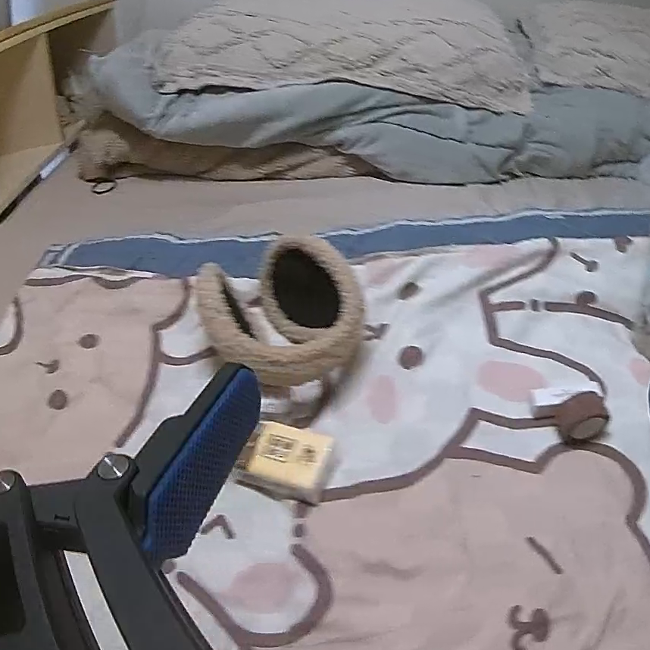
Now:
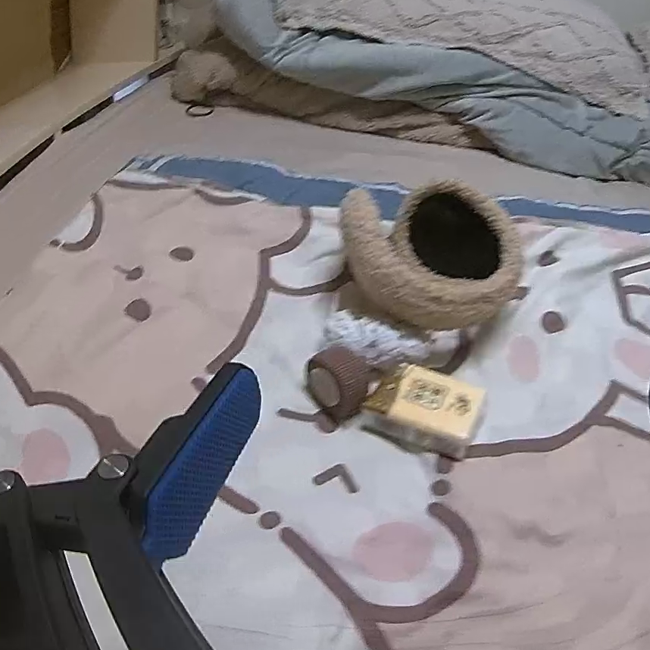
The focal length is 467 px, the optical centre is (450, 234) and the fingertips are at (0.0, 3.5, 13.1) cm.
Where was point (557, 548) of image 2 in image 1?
[408, 581]
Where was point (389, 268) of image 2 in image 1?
[231, 340]
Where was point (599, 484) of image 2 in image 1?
[452, 518]
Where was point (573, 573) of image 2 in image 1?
[422, 604]
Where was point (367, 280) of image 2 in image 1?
[220, 352]
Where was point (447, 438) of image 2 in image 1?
[296, 487]
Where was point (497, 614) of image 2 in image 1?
[350, 641]
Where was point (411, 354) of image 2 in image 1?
[270, 412]
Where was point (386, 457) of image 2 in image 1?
[257, 505]
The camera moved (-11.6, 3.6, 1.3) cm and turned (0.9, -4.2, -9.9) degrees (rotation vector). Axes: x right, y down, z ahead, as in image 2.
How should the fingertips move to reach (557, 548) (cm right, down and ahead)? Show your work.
Match in image 1: (408, 581)
Lens distortion: too large to triangulate
Depth by eye ≈ 23.4 cm
Right of the camera ≈ 6.6 cm
Down from the camera ≈ 19.3 cm
From the fingertips = (right, down, depth) − fingertips = (6.6, 19.3, 23.4) − (0.0, 3.5, 13.1) = (6.6, 15.8, 10.3) cm
Between the fingers? no
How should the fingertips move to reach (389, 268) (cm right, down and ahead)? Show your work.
Match in image 1: (231, 340)
Lens distortion: too large to triangulate
Depth by eye ≈ 32.9 cm
Right of the camera = (x − centre x) × depth / focal length = (389 − 450) × 32.9 / 467 = -4.3 cm
Down from the camera = (y − centre y) × depth / focal length = (268 − 234) × 32.9 / 467 = 2.4 cm
From the fingertips = (right, down, depth) − fingertips = (-4.3, 2.4, 32.9) − (0.0, 3.5, 13.1) = (-4.3, -1.1, 19.8) cm
Between the fingers? no
